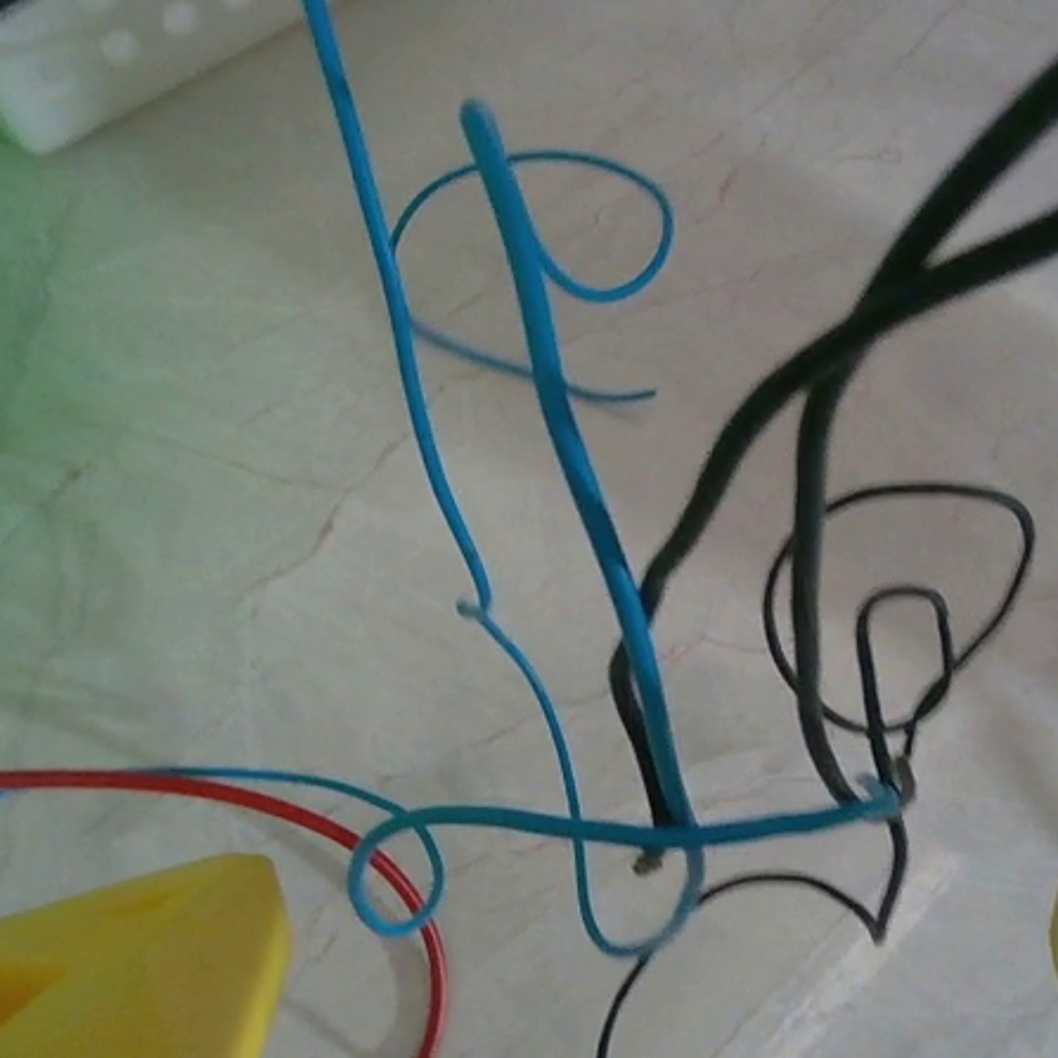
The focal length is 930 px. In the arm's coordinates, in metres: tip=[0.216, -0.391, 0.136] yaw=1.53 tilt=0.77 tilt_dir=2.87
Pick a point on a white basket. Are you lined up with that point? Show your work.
White basket: pixel (88, 50)
Spot straight below the gripper: (548, 866)
Offset right in the image ≈ -0.106 m
Offset up in the image ≈ 0.167 m
Image right, in the arm's axes = (cos(yaw), sin(yaw)) = (cos(1.53), sin(1.53)) = (0.041, 0.999)
Image up, in the arm's axes = (-sin(yaw), cos(yaw)) = (-0.999, 0.041)
Move = offset right × image right + offset up × image up = -0.106 × (0.041, 0.999) + 0.167 × (-0.999, 0.041) = (-0.171, -0.099) m
Goal = tip + move = (0.216, -0.391) + (-0.171, -0.099) = (0.045, -0.490) m
Length of the move = √((-0.171)² + (-0.099)²) = 0.198 m
Lined up (within 0.02 m)? 0.198 ≥ 0.02, so no
